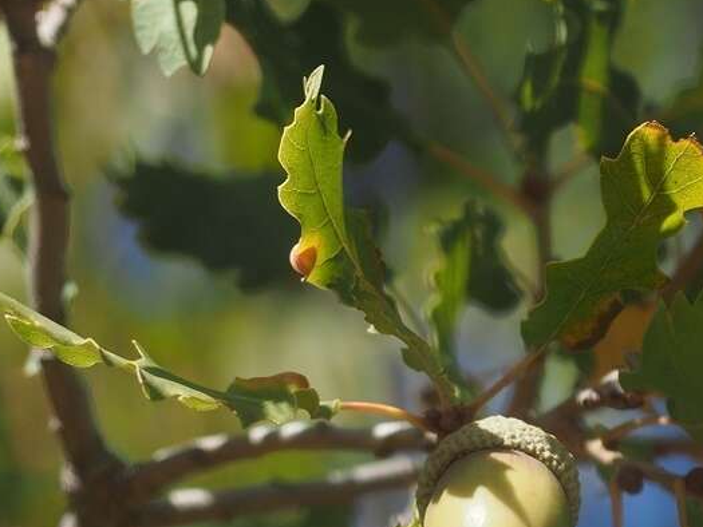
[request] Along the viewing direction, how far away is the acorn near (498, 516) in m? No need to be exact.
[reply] From the lens, the acorn near (498, 516) is about 0.28m away.
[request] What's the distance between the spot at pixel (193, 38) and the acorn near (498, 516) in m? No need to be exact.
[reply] The direct distance between the spot at pixel (193, 38) and the acorn near (498, 516) works out to 0.08m.
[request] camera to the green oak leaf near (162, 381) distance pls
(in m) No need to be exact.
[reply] The depth of the green oak leaf near (162, 381) is 0.27m.
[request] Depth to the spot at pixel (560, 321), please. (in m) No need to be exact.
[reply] The camera depth at the spot at pixel (560, 321) is 0.31m.
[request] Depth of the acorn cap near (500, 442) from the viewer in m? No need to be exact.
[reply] In this image, the depth of the acorn cap near (500, 442) is roughly 0.30m.
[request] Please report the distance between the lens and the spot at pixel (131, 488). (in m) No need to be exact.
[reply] The distance from the camera to the spot at pixel (131, 488) is 0.36m.
